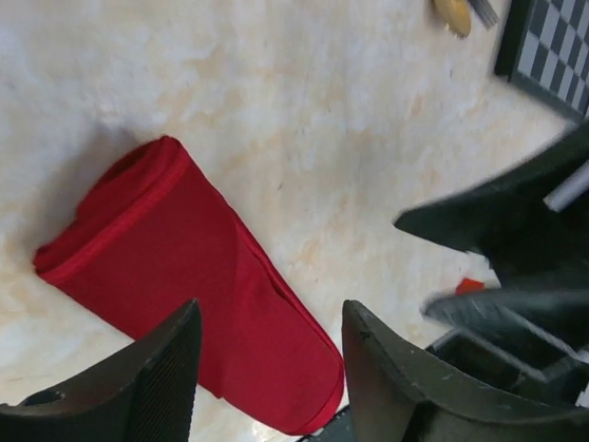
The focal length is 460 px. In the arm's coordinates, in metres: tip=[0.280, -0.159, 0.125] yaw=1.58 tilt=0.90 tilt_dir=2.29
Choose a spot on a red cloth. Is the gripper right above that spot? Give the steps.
Red cloth: at (157, 248)
Going straight down, the gripper lands at: (138, 249)
Offset right in the image: about 0.010 m
Offset up in the image: about -0.002 m
Image right, in the arm's axes = (cos(yaw), sin(yaw)) = (cos(1.58), sin(1.58)) = (-0.009, 1.000)
Image up, in the arm's axes = (-sin(yaw), cos(yaw)) = (-1.000, -0.009)
Move = offset right * image right + offset up * image up = 0.010 * (-0.009, 1.000) + (-0.002) * (-1.000, -0.009) = (0.002, 0.010) m
Goal = tip + move = (0.280, -0.159) + (0.002, 0.010) = (0.282, -0.149) m
Distance to move = sqrt(0.002^2 + 0.010^2) = 0.010 m
Lined up (within 0.02 m)? 0.010 < 0.02, so yes
